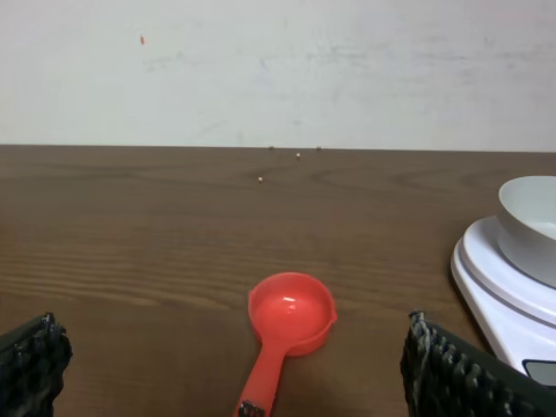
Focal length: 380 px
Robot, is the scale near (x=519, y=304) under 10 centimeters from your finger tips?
Nope.
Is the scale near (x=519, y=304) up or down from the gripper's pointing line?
Down.
